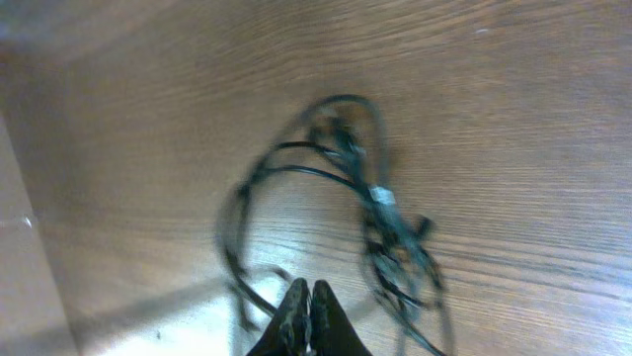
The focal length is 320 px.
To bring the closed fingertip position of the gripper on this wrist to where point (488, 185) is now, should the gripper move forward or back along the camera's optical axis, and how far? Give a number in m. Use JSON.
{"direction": "forward", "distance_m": 0.120}

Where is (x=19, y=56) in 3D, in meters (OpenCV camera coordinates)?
(-0.543, -0.222, 0.588)

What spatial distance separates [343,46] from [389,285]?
19.9 cm

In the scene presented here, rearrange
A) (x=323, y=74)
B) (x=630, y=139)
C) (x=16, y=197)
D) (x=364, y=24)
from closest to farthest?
(x=630, y=139), (x=364, y=24), (x=323, y=74), (x=16, y=197)

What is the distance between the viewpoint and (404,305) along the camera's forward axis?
0.270 m

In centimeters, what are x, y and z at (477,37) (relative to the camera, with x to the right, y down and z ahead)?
(10.3, -8.7, 19.9)

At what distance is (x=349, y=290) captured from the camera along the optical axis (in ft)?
0.976

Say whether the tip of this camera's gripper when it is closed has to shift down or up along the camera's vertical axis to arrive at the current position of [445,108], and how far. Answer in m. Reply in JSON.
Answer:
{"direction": "up", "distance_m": 0.082}

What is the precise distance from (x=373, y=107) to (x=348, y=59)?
0.042 m

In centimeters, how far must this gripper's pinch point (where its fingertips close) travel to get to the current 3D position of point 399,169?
16.9

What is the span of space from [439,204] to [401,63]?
105 mm

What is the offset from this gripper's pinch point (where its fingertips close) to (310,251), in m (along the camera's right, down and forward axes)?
(-0.002, 0.038, 0.217)

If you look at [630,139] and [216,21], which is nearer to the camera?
[630,139]

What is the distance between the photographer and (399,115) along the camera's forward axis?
236 millimetres

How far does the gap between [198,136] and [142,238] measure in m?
0.229

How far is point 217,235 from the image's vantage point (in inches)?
15.19

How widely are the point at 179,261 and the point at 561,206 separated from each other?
17.09 inches

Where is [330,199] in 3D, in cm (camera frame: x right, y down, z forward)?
(1.5, 2.0, 28.6)

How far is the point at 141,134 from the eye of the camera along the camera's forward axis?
0.426 meters

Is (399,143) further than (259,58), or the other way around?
(259,58)

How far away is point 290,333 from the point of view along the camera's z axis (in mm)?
62

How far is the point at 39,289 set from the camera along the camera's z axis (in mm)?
756

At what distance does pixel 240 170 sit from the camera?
13.35 inches

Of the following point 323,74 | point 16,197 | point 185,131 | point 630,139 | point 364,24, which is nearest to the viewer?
point 630,139

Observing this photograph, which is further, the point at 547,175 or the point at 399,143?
the point at 399,143

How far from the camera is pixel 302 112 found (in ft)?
0.922

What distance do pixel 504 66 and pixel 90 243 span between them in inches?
27.80
